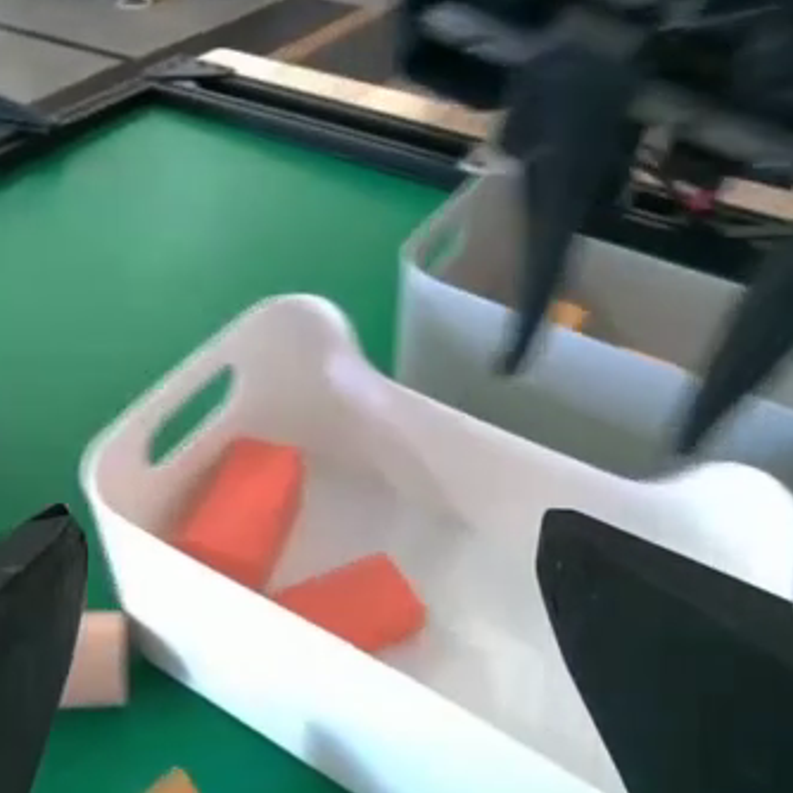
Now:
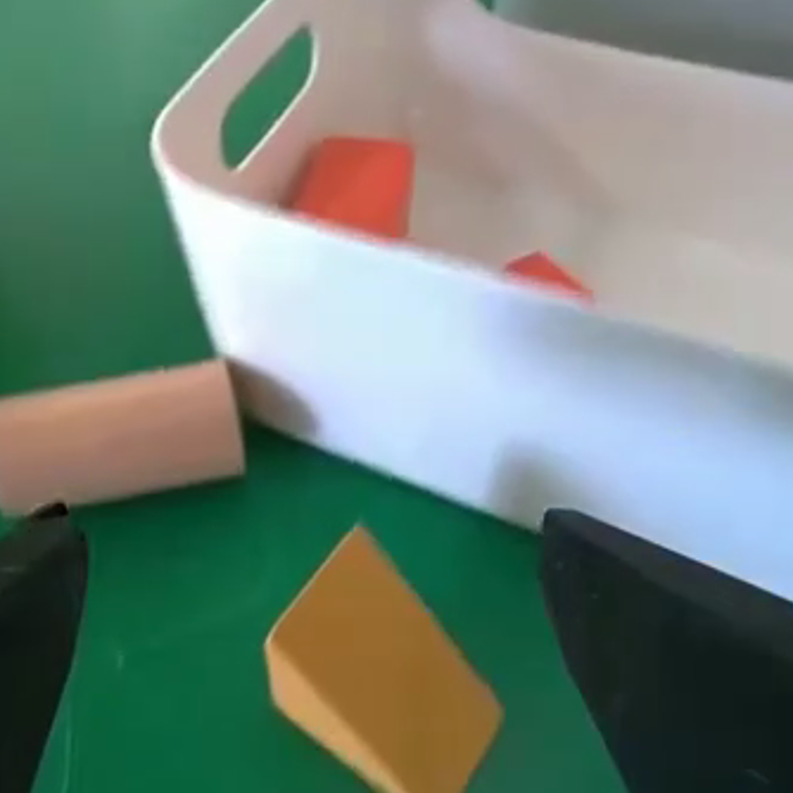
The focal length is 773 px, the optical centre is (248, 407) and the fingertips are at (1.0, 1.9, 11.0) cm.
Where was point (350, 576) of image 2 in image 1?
out of view
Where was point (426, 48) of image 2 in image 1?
[327, 378]
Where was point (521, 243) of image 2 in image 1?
[379, 541]
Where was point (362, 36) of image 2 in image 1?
[277, 370]
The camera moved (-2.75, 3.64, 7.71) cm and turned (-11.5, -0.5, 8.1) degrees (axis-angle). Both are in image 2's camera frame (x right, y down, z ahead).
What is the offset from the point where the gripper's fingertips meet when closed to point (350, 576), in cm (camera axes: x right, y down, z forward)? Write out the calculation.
Same point in image 1: out of view, so can't triangulate
Estimated depth ≈ 17.0 cm
Right of the camera = (x - centre x) · depth / focal length = (350 - 248) · 17.0 / 773 = 2.2 cm
Down from the camera = (y - centre y) · depth / focal length = (576 - 407) · 17.0 / 773 = 3.7 cm
From the fingertips = (right, down, depth) - fingertips = (2.2, 3.7, 17.0) - (1.0, 1.9, 11.0) = (1.2, 1.8, 6.0) cm
Between the fingers? no
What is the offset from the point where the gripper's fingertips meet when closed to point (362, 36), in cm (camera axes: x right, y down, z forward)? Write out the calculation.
Same point in image 1: (277, 370)
Lens distortion: small
Corrected for the turn = (277, 370) rotated by (11.5, 0.5, -8.1) degrees = (268, 207)
Shift in y = 207 - 36 = 171 px
Pixels from centre = 207 - 407 = -200 px
Depth = (focal length · move down - pixels from centre · move ahead) / shift = (773 · 3.64 - (-200) · 7.71) / 171 = (2813.72 - (-1542)) / 171 = 4355.72 / 171 = 25.5 cm
Right of the camera = (x - centre x) · depth / focal length = (362 - 248) · 25.5 / 773 = 3.8 cm
Down from the camera = (y - centre y) · depth / focal length = (36 - 407) · 25.5 / 773 = -12.2 cm
From the fingertips = (right, down, depth) - fingertips = (3.8, -12.2, 25.5) - (1.0, 1.9, 11.0) = (2.8, -14.1, 14.5) cm
Between the fingers? no
